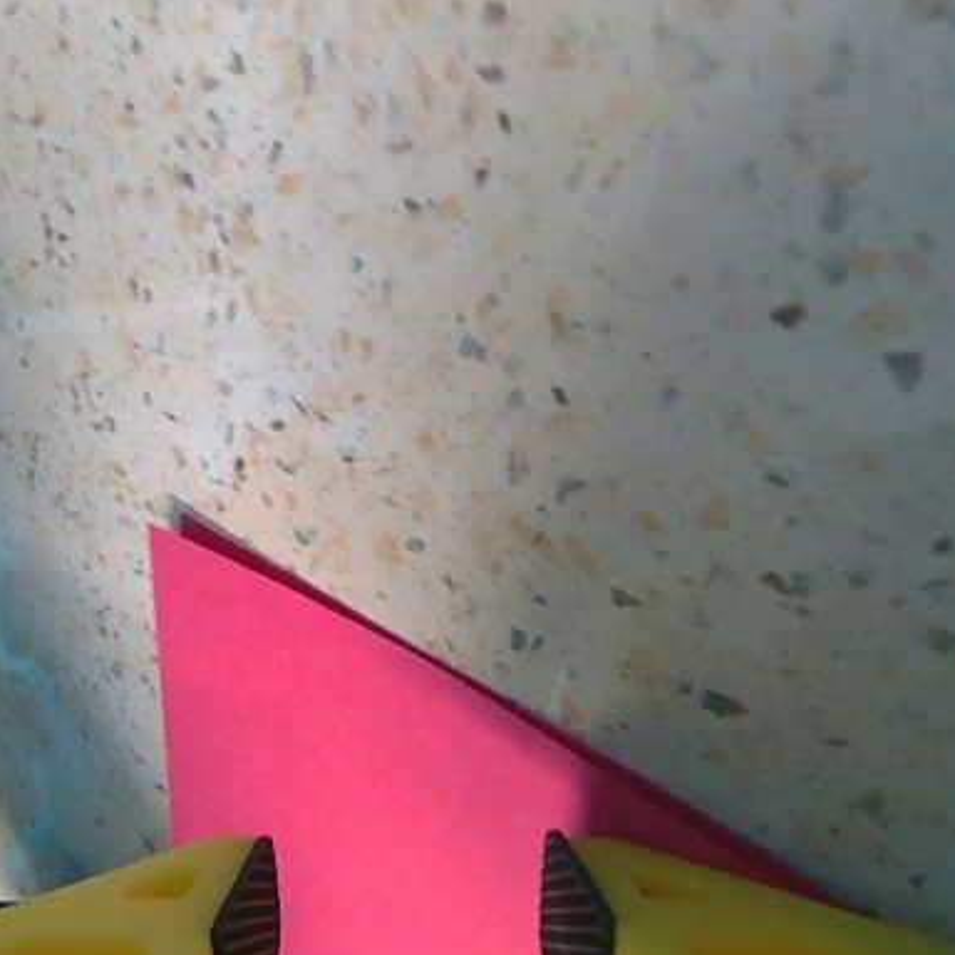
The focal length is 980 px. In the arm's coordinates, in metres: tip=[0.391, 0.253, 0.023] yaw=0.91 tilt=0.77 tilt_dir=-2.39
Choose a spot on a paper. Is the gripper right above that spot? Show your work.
Paper: pixel (405, 795)
Going straight down, the gripper lands at: (502, 814)
Gap right in the picture ~ -0.014 m
Gap up in the picture ~ -0.005 m
Picture right, in the arm's axes = (cos(yaw), sin(yaw)) = (cos(0.91), sin(0.91)) = (0.614, 0.790)
Picture up, in the arm's axes = (-sin(yaw), cos(yaw)) = (-0.790, 0.614)
Move = gap right * picture right + gap up * picture up = -0.014 * (0.614, 0.790) + (-0.005) * (-0.790, 0.614) = (-0.005, -0.014) m
New position = tip + move = (0.391, 0.253) + (-0.005, -0.014) = (0.386, 0.239) m
Length of the move = sqrt((-0.005)**2 + (-0.014)**2) = 0.015 m
Lined up (within 0.02 m)? 0.015 < 0.02, so yes
